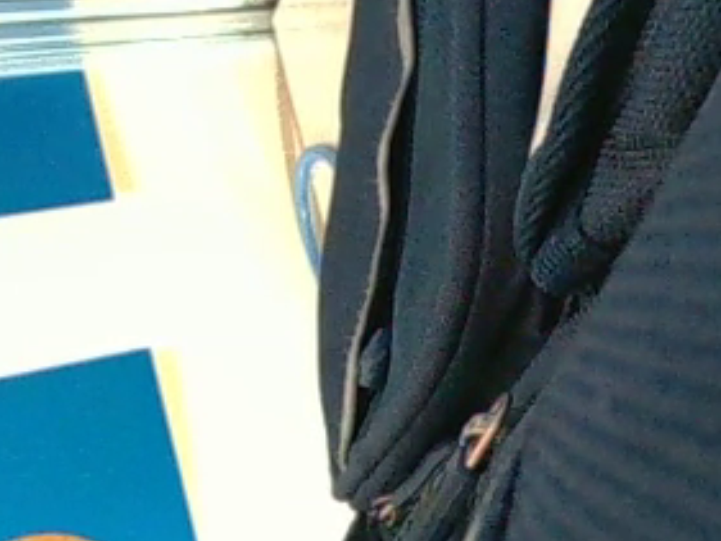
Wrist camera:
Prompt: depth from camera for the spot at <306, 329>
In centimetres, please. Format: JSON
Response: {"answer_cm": 76.6}

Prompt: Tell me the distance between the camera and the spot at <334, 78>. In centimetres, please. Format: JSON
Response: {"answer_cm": 65.2}

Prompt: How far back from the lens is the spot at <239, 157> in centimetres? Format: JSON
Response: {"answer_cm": 78.5}

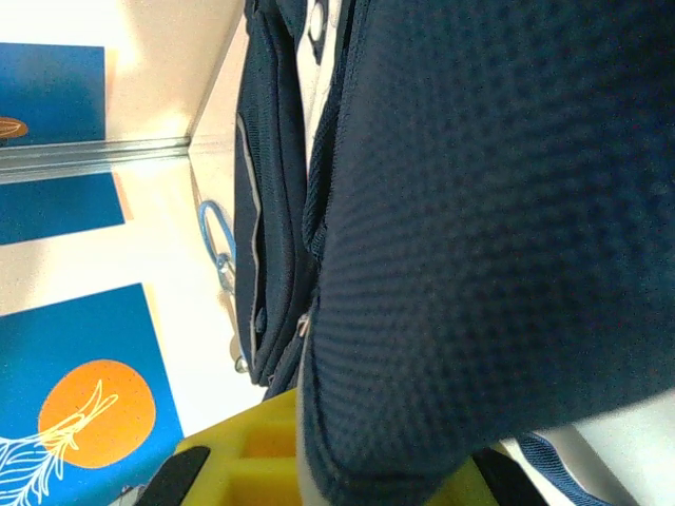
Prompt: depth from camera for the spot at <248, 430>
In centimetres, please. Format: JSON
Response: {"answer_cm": 6.9}

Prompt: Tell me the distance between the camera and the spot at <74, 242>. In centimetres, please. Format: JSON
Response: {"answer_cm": 68.3}

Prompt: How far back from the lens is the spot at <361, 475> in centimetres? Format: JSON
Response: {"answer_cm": 5.7}

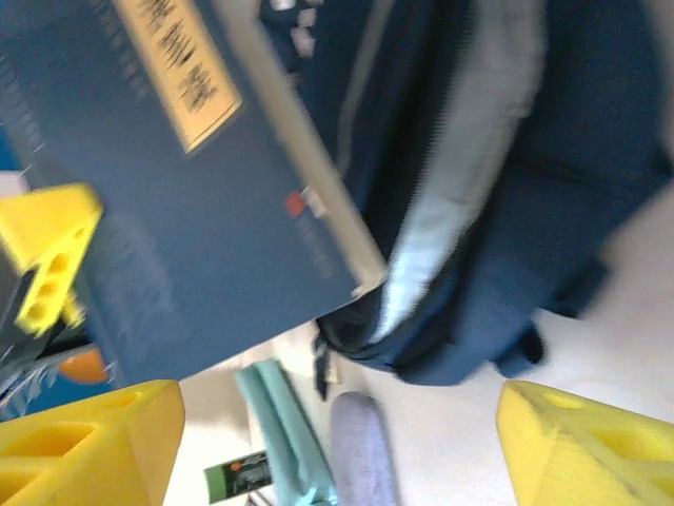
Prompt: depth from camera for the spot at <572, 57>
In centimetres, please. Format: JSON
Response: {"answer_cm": 16.1}

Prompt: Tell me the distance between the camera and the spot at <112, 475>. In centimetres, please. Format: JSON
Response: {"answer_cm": 6.7}

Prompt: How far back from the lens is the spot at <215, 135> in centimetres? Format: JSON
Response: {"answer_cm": 15.3}

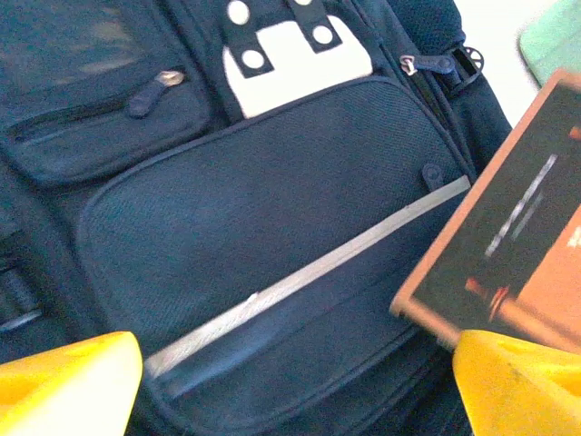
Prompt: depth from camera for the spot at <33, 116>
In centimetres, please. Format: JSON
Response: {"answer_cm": 19.5}

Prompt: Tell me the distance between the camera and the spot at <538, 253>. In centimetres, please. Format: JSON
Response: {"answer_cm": 16.6}

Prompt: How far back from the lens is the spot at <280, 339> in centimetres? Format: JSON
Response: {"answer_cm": 18.6}

